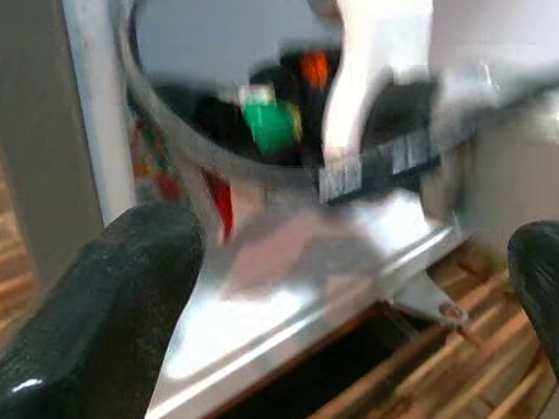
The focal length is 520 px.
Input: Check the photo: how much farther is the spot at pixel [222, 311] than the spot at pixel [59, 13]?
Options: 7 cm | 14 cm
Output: 14 cm
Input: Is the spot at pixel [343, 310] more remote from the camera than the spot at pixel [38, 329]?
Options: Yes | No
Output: Yes
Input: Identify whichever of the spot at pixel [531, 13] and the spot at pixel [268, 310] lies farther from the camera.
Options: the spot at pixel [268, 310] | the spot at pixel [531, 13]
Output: the spot at pixel [531, 13]
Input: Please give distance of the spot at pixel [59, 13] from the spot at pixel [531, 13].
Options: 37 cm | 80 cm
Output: 37 cm
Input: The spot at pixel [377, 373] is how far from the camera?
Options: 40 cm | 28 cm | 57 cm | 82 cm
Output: 28 cm
